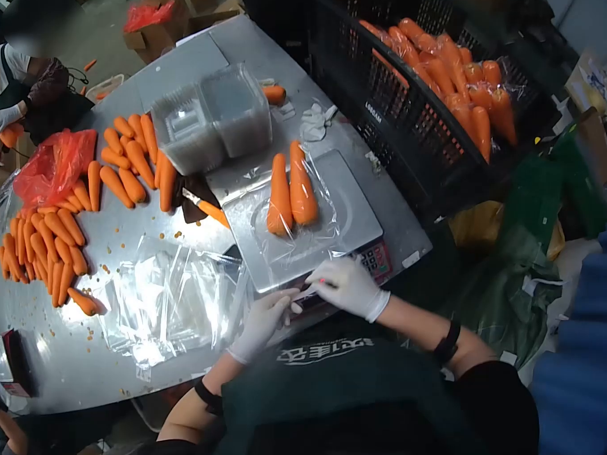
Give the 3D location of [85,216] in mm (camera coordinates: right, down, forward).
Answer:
(-740, -32, 719)

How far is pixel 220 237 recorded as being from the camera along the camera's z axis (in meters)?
0.693

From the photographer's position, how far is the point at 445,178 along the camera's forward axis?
520 millimetres

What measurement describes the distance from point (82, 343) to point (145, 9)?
217.8 centimetres

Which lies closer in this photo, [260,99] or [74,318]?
[260,99]

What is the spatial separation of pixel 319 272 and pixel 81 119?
1085 millimetres

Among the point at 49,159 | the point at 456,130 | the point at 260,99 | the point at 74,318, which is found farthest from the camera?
the point at 49,159

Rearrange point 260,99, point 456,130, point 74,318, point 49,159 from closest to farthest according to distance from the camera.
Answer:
1. point 456,130
2. point 260,99
3. point 74,318
4. point 49,159

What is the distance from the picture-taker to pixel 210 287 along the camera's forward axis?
65.6 cm

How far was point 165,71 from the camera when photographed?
687 mm

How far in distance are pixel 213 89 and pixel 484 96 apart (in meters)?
0.693

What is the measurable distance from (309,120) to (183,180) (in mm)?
390

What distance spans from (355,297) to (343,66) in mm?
556

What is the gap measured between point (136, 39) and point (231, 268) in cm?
188.0

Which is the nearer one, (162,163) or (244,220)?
(244,220)

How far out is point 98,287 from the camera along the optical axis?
67.4cm

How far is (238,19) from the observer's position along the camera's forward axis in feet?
2.857

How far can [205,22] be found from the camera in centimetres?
148.6

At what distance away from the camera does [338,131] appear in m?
0.736

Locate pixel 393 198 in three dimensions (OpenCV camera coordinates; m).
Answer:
(0.239, -0.075, 0.693)

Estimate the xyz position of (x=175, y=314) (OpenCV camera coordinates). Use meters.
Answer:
(-0.326, 0.233, 0.632)

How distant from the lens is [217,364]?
1.333 ft

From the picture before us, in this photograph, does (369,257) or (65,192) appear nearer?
(369,257)
